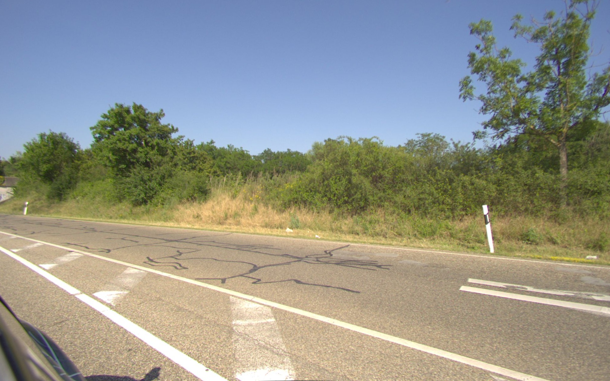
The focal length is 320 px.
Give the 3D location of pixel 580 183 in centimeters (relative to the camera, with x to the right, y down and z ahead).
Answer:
(822, -18, 928)

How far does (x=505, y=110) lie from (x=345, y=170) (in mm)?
6346

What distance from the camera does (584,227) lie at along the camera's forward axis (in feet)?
28.5

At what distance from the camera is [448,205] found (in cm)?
1112

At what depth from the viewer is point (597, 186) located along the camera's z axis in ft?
31.6

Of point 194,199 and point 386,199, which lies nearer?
point 386,199

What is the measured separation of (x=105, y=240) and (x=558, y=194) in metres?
14.4

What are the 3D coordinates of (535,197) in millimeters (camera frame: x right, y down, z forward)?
(7282, 235, 9809)

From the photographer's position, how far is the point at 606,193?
31.9 feet

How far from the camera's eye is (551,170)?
9499mm

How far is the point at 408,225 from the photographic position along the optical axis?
11371mm

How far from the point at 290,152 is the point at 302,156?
2.22 metres

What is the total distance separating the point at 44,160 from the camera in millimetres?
32703

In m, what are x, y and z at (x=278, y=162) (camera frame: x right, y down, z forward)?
(-3.48, -4.27, 50.89)

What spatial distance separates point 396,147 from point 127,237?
1171 centimetres

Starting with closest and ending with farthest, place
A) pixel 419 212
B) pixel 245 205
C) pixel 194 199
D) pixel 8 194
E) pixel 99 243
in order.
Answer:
pixel 99 243 → pixel 419 212 → pixel 245 205 → pixel 194 199 → pixel 8 194

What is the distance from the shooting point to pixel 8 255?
8.28 metres

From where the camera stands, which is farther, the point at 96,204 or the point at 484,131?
the point at 96,204

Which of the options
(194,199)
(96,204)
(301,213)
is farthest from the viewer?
(96,204)

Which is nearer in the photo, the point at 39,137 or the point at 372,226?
the point at 372,226

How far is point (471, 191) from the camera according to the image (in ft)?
37.1

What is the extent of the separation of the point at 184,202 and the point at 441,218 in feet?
50.4

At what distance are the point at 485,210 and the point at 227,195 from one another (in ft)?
44.7
